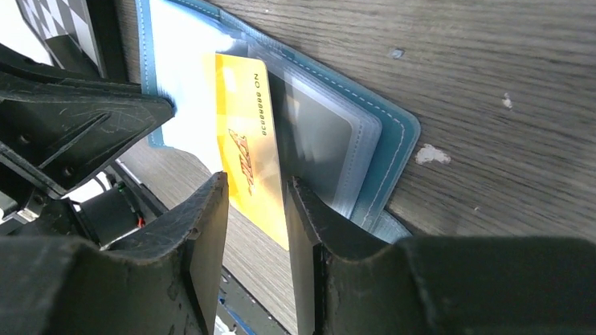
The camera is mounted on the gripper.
What is the lateral distance, with direction, from the gripper tips to the card holder at pixel (400, 126) (cm)? Right: 5cm
how far ahead of the gripper tips is the tan-gold credit card along its axis
[cm] 2cm
